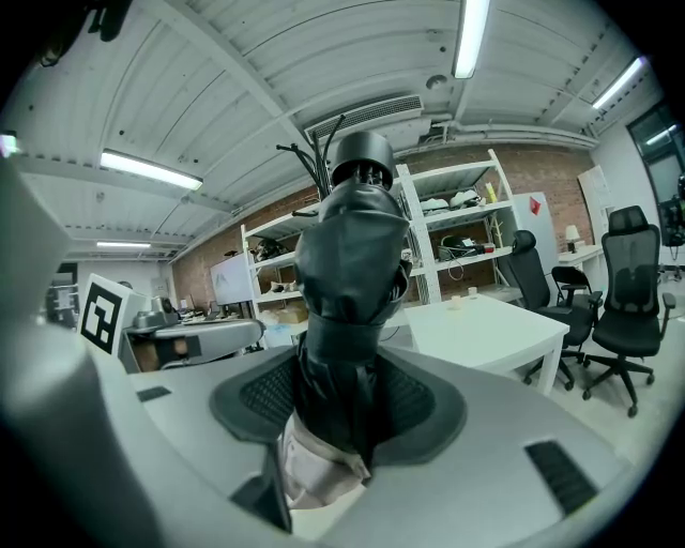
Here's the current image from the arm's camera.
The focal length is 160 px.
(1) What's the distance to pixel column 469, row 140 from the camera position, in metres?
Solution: Roughly 1.39 metres.
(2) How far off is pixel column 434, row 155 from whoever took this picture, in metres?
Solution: Roughly 1.73 metres.
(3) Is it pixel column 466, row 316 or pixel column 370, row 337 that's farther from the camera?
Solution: Pixel column 466, row 316.
